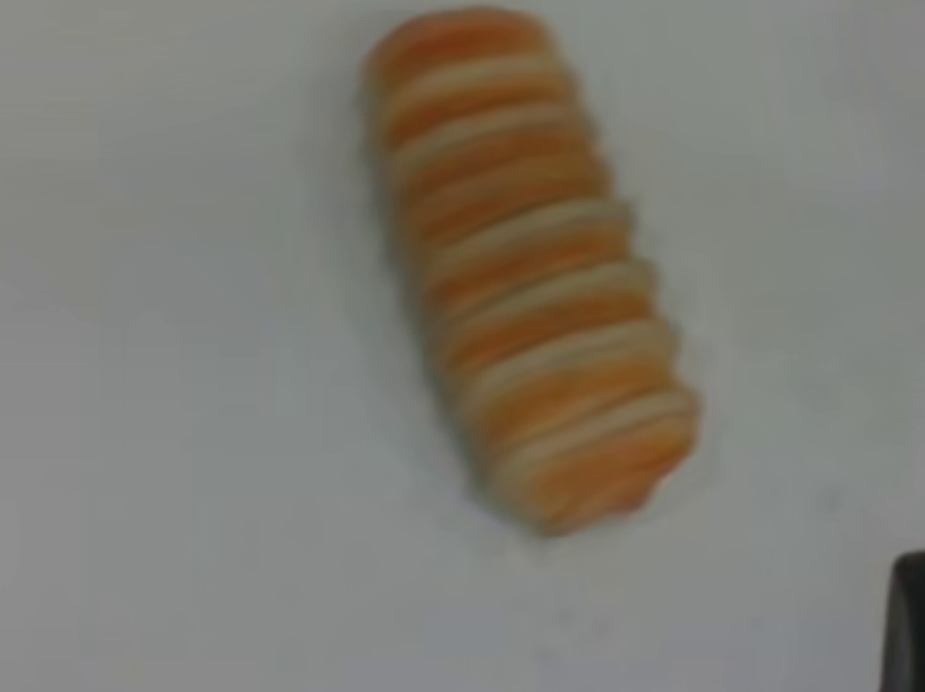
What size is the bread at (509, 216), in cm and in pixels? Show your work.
Actual size: about 14.3 cm
Opposite edges: (442, 13), (609, 515)
Size in the image = sqrt((609 - 442)^2 + (515 - 13)^2) = 529 px
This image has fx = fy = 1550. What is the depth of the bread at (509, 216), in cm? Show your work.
Depth = focal length * actual size / size in the image = 1550 * 14.3 / 529 = 41.9 cm
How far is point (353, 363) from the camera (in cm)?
41.9
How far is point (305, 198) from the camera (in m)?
0.433
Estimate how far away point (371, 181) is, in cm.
43.9
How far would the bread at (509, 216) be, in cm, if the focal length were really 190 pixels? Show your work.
Depth = focal length * actual size / size in the image = 190 * 14.3 / 529 = 5.1 cm
